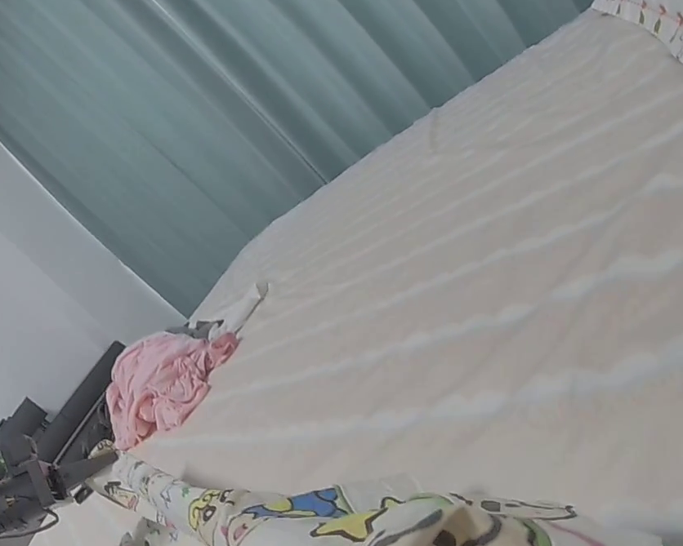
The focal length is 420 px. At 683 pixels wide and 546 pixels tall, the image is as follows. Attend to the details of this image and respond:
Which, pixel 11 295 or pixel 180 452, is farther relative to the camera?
pixel 11 295

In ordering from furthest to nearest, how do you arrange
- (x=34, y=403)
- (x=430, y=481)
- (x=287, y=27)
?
(x=34, y=403) → (x=287, y=27) → (x=430, y=481)

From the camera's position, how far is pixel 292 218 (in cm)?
146.3

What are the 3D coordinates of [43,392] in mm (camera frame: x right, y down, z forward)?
(-1841, 676, 2200)

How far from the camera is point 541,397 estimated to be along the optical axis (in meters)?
0.200

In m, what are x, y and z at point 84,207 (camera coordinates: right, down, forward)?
(-1.613, -0.449, 2.445)

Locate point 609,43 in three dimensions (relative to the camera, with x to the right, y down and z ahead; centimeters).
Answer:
(40.0, -36.3, 54.4)

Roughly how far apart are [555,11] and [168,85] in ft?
4.980

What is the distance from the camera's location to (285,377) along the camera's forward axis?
0.470 meters

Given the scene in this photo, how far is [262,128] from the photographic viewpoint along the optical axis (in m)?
1.723

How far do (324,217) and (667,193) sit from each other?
86.3 centimetres

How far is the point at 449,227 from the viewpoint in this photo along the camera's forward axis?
1.525 ft

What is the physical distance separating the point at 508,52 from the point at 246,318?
1160 millimetres

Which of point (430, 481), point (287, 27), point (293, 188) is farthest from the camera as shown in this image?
point (293, 188)

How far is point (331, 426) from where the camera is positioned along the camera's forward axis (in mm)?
324

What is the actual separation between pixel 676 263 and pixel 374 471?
0.222 metres

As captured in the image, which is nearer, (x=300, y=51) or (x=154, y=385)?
(x=154, y=385)

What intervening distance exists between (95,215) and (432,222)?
2.561 metres

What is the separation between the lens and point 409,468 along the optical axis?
0.757 ft

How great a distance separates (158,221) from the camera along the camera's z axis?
2299 mm

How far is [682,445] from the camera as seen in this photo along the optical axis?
0.130 metres

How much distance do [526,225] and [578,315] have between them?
0.145 m

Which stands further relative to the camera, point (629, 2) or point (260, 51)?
point (260, 51)
